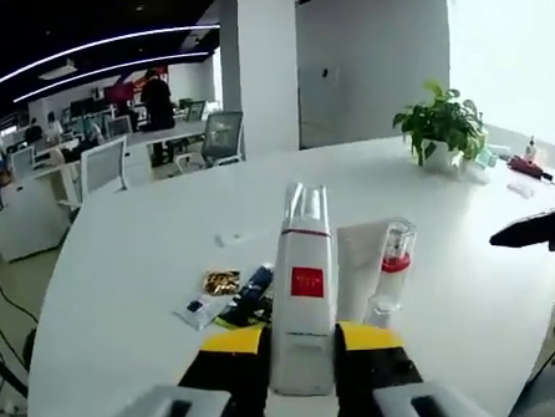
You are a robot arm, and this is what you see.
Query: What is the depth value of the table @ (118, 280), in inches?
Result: 16.6 inches.
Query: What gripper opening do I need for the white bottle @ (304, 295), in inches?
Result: 1.0 inches.
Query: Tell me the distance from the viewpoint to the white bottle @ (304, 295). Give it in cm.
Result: 11.0 centimeters.
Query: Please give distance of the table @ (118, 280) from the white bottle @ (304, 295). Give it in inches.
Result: 19.3 inches.
